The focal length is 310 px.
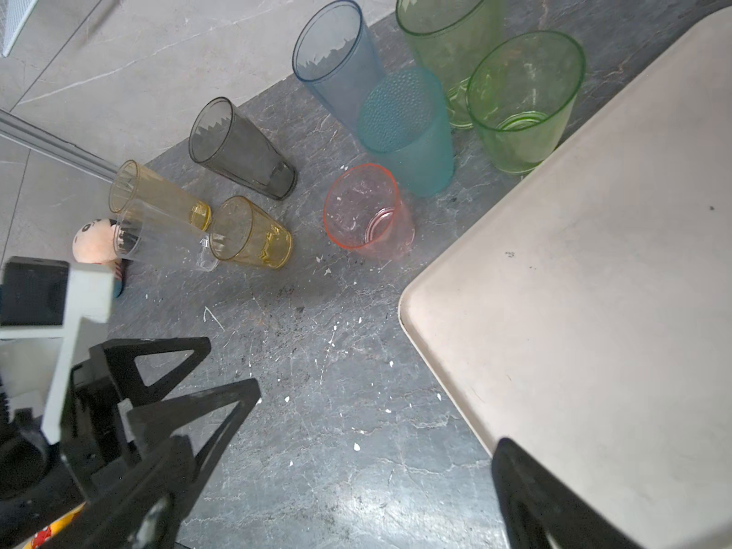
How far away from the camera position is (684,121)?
0.285m

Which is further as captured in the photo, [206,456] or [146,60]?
[146,60]

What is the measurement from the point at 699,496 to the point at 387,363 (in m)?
0.246

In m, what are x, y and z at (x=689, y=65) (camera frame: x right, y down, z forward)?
(0.278, -0.170, 0.292)

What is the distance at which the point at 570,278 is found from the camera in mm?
297

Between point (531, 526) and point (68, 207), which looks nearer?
point (531, 526)

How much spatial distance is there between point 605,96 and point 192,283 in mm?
622

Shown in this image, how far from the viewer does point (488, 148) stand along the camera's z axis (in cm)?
29.6

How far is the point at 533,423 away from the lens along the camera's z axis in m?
0.285

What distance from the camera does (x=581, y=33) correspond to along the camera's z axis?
1.104ft

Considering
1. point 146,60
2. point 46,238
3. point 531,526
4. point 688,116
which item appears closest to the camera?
point 531,526

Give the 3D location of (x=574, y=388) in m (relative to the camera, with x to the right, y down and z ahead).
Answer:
(0.177, 0.091, 0.279)

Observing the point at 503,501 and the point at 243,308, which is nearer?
the point at 503,501

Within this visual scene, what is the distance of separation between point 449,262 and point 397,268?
59 mm

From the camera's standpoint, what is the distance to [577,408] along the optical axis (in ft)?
0.904

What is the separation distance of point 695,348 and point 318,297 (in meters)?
0.351

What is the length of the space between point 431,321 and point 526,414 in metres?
0.114

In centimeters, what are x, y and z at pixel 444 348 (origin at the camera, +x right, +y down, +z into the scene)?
(7.9, 7.2, 32.7)

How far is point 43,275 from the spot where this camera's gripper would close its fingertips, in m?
0.176

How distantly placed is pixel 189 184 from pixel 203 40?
9.68 inches

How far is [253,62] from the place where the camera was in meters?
0.537

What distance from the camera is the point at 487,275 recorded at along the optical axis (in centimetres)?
32.6

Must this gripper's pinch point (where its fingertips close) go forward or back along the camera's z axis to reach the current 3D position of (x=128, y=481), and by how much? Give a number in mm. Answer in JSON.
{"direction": "back", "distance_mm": 24}

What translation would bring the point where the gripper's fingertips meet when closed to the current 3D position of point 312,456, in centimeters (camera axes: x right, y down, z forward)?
(-5.7, 15.6, 27.4)

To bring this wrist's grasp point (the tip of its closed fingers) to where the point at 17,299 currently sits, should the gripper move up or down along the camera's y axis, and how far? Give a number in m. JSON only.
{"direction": "up", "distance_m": 0.039}

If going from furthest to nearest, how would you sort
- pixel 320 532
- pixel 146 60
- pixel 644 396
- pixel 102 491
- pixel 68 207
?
1. pixel 68 207
2. pixel 146 60
3. pixel 320 532
4. pixel 644 396
5. pixel 102 491

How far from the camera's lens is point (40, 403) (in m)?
0.162
